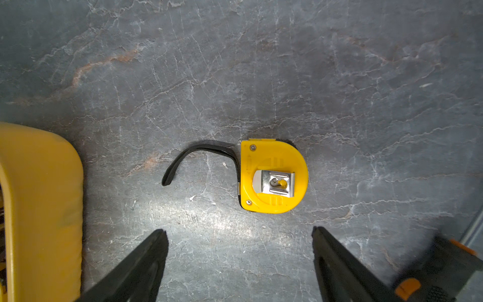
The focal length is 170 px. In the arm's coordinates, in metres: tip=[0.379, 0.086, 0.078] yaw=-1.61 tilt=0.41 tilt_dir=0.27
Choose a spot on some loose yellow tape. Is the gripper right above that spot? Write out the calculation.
Loose yellow tape: at (273, 176)
Where the gripper would land: (246, 207)
Offset right in the image ≈ 0.021 m
Offset up in the image ≈ 0.026 m
Image right, in the arm's axes = (cos(yaw), sin(yaw)) = (cos(-1.61), sin(-1.61)) = (-0.039, -0.999)
Image up, in the arm's axes = (-sin(yaw), cos(yaw)) = (0.999, -0.039)
Move = offset right × image right + offset up × image up = 0.021 × (-0.039, -0.999) + 0.026 × (0.999, -0.039) = (0.025, -0.022) m
Goal = tip + move = (0.379, 0.086) + (0.025, -0.022) = (0.404, 0.064) m
Distance to move = √(0.025² + (-0.022)²) = 0.033 m
Lined up (within 0.02 m)? 0.033 ≥ 0.02, so no
